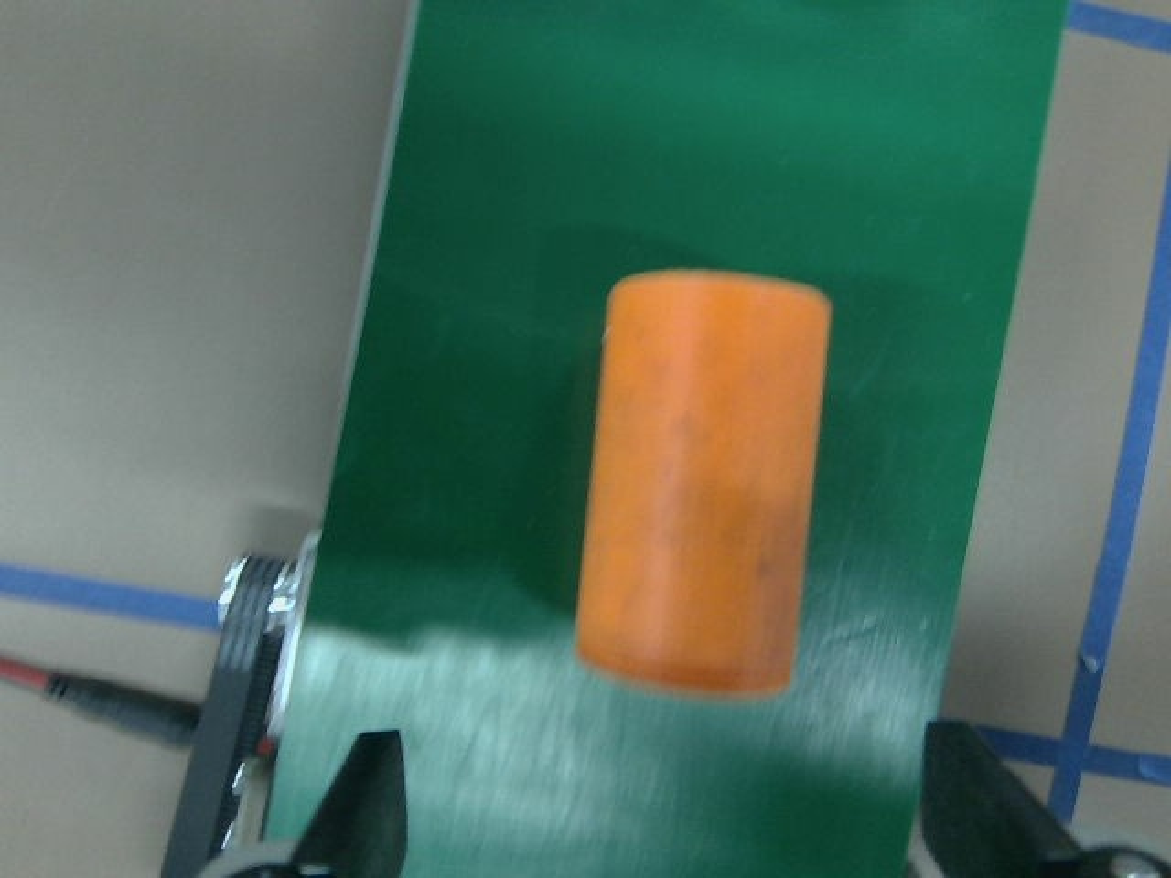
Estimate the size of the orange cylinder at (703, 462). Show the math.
Physical size ≈ 8.1 cm
Edges: (680, 688), (723, 273)
Size in the image = √((723 − 680)² + (688 − 273)²) = 417 px
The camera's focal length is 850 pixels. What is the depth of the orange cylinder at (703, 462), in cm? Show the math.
Distance from the camera = focal length × physical size / size in the image = 850 × 8.1 / 417 = 16.5 cm
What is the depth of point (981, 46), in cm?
19.9
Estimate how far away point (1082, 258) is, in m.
0.279
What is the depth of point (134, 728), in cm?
25.2
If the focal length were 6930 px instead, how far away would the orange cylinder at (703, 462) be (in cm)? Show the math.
Distance from the camera = focal length × physical size / size in the image = 6930 × 8.1 / 417 = 134.6 cm
